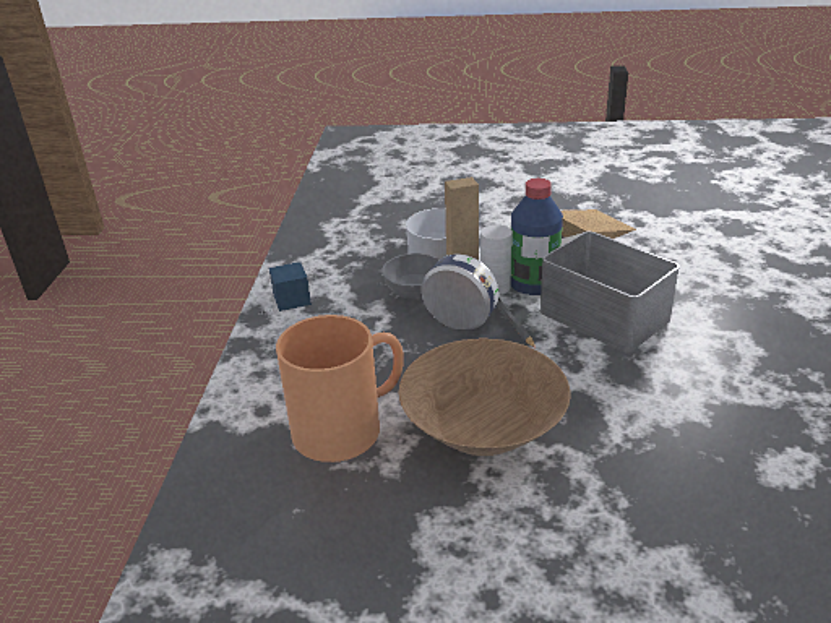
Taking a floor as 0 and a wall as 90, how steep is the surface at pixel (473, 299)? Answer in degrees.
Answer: 90
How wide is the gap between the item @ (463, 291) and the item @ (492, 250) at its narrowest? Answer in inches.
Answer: 2
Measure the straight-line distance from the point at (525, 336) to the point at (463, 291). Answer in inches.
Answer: 3
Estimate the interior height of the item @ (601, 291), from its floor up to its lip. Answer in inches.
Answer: 3
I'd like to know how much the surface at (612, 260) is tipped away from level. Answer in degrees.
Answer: 90
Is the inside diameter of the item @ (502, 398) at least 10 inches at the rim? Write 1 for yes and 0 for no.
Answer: 0
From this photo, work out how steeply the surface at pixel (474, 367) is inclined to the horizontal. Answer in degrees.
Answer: 50
